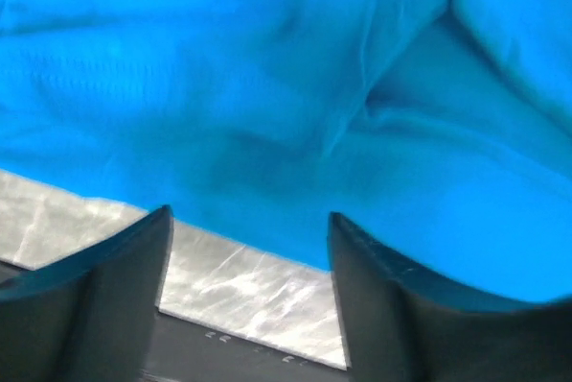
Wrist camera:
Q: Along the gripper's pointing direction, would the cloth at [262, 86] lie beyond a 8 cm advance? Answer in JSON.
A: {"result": false}
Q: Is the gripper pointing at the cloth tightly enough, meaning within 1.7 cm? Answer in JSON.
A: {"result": false}
